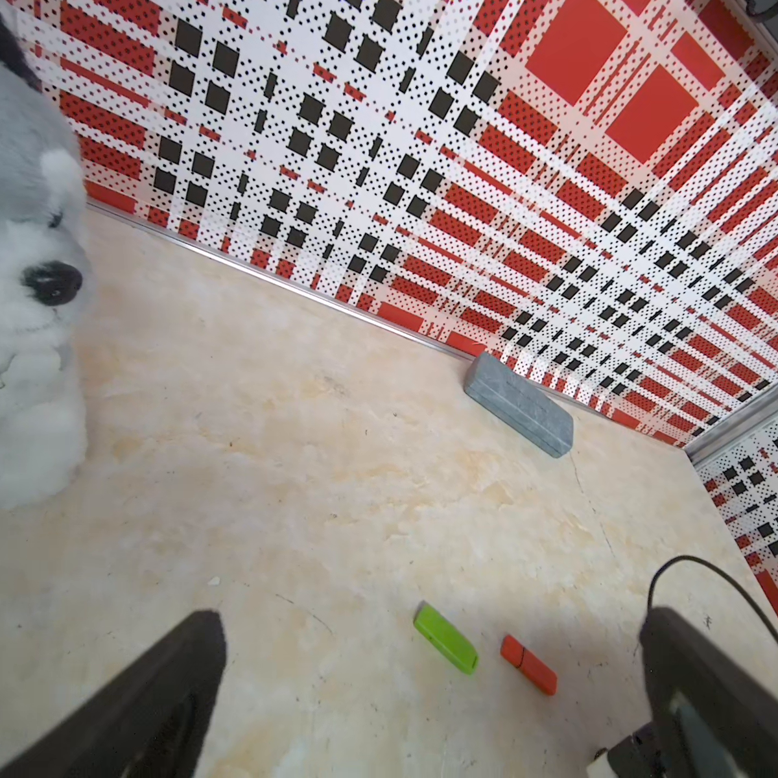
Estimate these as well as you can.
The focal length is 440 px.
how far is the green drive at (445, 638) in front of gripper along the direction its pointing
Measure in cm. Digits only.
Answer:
16.1
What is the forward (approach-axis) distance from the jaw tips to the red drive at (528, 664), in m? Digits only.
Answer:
0.169
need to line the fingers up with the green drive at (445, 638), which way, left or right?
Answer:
right
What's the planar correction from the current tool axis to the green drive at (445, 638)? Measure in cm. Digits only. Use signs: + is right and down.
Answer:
(1.2, 23.6)
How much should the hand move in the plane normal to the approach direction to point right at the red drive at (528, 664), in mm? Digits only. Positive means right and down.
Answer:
(84, 279)
